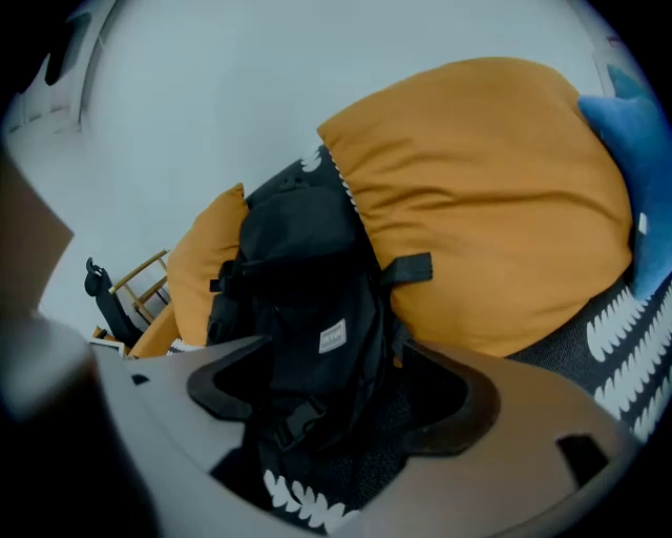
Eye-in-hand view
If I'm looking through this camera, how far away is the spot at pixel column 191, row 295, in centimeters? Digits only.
33.9
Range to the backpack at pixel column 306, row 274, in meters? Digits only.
0.236
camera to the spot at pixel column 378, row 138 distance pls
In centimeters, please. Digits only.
15.6
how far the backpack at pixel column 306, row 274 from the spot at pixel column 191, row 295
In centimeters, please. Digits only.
37.0
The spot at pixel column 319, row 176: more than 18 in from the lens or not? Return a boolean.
false
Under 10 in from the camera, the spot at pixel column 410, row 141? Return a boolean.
true
